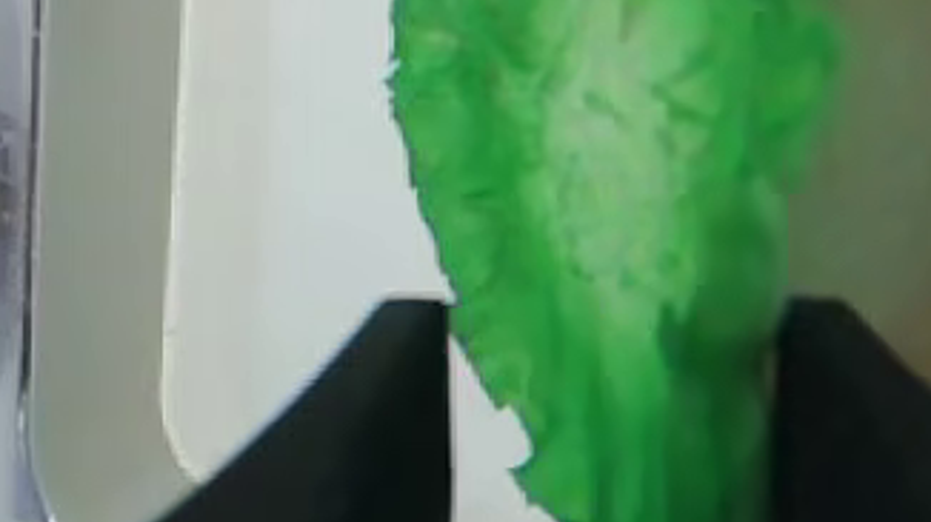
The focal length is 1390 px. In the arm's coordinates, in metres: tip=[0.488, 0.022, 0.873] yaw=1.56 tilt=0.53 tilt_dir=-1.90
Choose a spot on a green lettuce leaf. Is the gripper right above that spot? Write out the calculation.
Green lettuce leaf: at (615, 18)
Where the gripper would land: (608, 390)
Gap right in the picture ≈ 0.002 m
Gap up in the picture ≈ 0.034 m
Picture right, in the arm's axes = (cos(yaw), sin(yaw)) = (cos(1.56), sin(1.56)) = (0.011, 1.000)
Picture up, in the arm's axes = (-sin(yaw), cos(yaw)) = (-1.000, 0.011)
Move = gap right × picture right + gap up × picture up = 0.002 × (0.011, 1.000) + 0.034 × (-1.000, 0.011) = (-0.034, 0.002) m
New position = tip + move = (0.488, 0.022) + (-0.034, 0.002) = (0.454, 0.024) m
Distance to move = √((-0.034)² + 0.002²) = 0.034 m
Lined up (within 0.02 m)? 0.034 ≥ 0.02, so no
